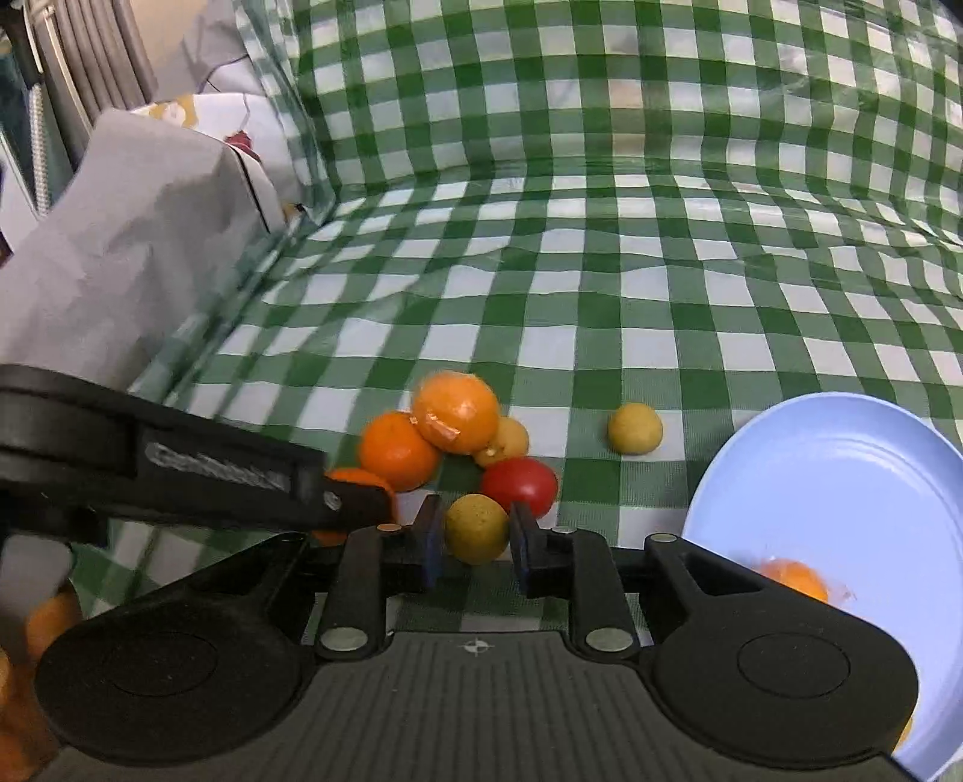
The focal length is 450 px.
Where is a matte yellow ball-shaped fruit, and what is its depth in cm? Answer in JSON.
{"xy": [475, 528], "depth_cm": 13.2}
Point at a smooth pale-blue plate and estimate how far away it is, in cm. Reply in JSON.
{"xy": [854, 481], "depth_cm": 16.7}
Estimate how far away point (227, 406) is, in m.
0.281
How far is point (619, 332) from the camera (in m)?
0.269
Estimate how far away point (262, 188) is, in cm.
38.7
